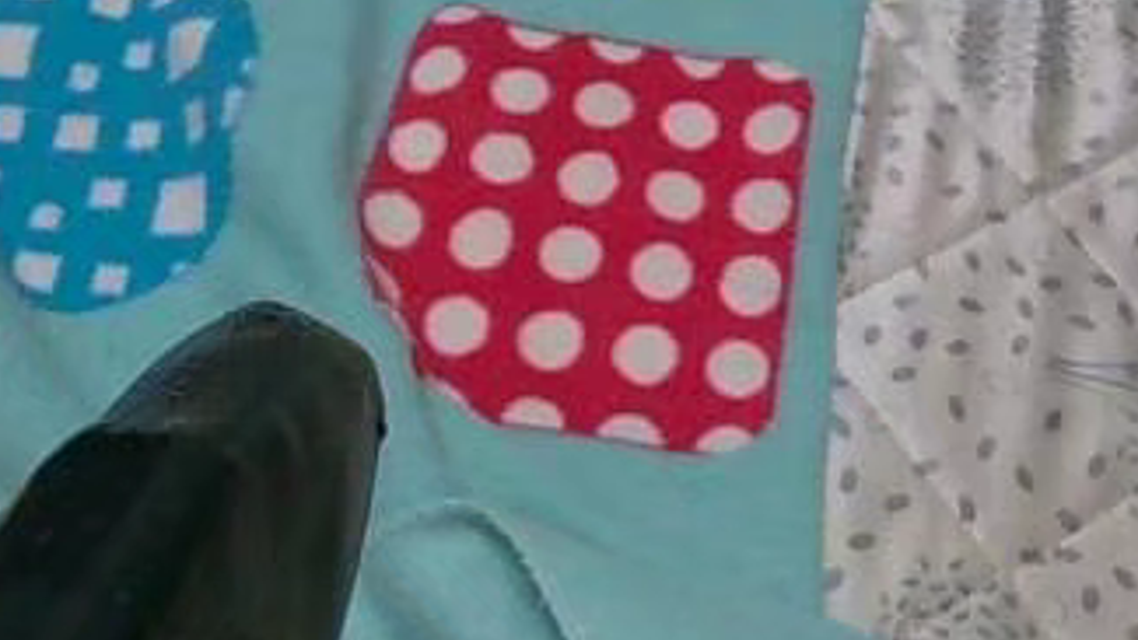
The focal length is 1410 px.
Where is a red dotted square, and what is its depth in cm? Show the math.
Location: (579, 201)
Edge pixels: (359, 196), (791, 262)
Span in pixels = sqrt((791 - 359)^2 + (262 - 196)^2) = 437 px
Actual span: about 13.7 cm
Depth = focal length * actual span / span in pixels = 1410 * 13.7 / 437 = 44.2 cm
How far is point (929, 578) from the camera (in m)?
0.413
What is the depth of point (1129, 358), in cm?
46.1
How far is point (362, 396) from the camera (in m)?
0.099
